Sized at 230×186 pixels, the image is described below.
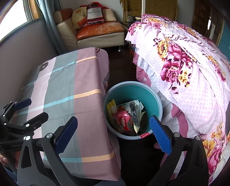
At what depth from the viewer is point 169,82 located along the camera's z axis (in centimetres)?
33.9

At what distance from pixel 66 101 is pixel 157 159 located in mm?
663

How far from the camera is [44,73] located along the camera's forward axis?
0.401m

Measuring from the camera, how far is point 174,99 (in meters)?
0.306

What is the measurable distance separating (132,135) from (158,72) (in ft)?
1.080

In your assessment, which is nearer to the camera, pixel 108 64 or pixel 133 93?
pixel 133 93

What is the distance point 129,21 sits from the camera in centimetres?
126.0

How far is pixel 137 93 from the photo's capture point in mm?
415

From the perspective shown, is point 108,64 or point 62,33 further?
point 62,33

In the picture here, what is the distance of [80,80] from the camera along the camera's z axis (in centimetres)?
33.1

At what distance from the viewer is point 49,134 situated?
6.2cm

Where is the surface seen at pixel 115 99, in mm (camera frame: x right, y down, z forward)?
(7, 32, 420)

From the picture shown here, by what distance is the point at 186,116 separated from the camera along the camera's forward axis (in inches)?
9.66

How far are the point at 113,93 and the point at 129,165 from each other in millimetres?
508

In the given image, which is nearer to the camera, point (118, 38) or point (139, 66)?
point (139, 66)

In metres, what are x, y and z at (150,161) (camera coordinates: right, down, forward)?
(0.260, 0.480, 0.432)

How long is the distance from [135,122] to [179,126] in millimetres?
219
